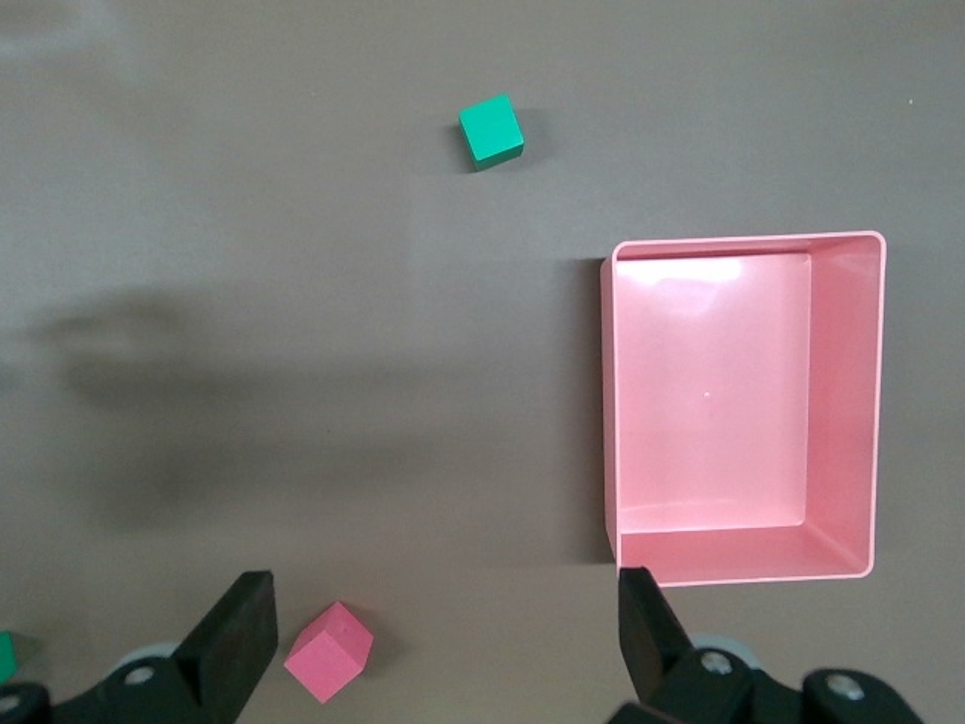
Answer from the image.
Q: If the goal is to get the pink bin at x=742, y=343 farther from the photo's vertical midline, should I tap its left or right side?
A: left
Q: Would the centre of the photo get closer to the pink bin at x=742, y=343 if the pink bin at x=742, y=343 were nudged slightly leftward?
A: yes
